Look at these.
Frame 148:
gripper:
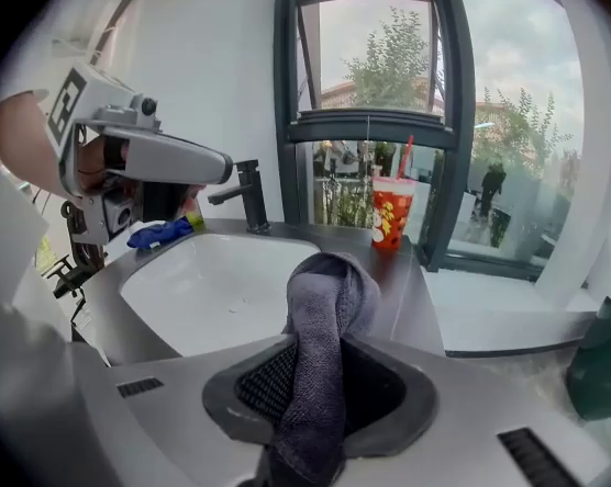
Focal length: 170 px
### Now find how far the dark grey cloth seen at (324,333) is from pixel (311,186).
949 millimetres

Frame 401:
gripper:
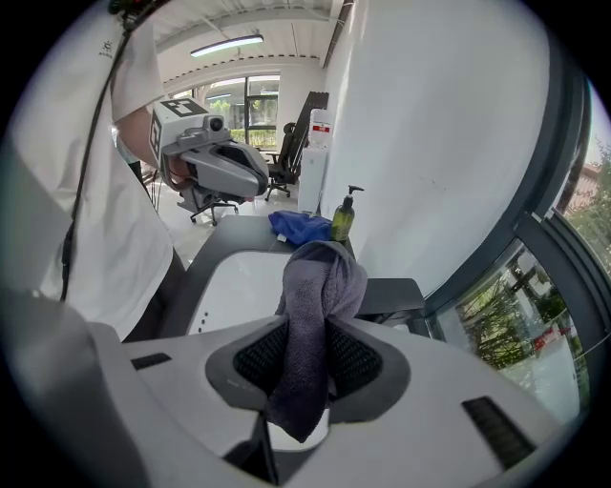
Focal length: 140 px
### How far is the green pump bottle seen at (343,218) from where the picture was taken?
403 millimetres

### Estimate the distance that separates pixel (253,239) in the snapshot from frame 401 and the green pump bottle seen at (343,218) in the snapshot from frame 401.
285 millimetres

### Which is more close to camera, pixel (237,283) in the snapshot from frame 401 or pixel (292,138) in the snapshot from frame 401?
pixel (237,283) in the snapshot from frame 401

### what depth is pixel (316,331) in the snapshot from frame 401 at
91 millimetres

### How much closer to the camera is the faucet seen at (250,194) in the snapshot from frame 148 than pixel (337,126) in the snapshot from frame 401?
724 millimetres

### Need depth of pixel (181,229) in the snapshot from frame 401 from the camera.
1661 millimetres

